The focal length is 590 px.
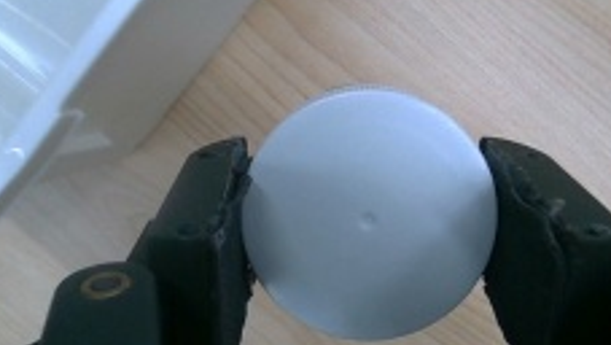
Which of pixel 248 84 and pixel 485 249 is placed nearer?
pixel 485 249

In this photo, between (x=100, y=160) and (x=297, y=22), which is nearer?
(x=100, y=160)

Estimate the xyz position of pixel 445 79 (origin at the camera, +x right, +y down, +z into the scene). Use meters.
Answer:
(0.060, -0.040, 0.249)

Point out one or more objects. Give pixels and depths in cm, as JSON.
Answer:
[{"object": "round white cap", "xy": [367, 216], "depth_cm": 9.2}, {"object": "white box", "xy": [17, 4], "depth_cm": 25.8}]

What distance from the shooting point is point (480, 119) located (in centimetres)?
25.0

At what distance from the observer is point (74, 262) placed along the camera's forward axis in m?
0.27

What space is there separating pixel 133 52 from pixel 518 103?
0.535ft

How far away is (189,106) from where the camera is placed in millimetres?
258

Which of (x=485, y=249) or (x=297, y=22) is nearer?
(x=485, y=249)

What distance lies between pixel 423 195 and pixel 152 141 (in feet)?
0.62

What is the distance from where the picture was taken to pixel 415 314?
9.4cm

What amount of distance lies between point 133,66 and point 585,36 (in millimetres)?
186

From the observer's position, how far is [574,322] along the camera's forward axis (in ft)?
0.24

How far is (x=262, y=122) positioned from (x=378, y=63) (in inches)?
2.22

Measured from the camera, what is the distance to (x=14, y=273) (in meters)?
0.27

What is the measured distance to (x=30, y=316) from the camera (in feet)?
0.90

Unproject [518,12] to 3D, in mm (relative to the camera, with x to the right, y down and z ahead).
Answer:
(90, -68, 244)

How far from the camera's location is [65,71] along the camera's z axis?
0.429ft
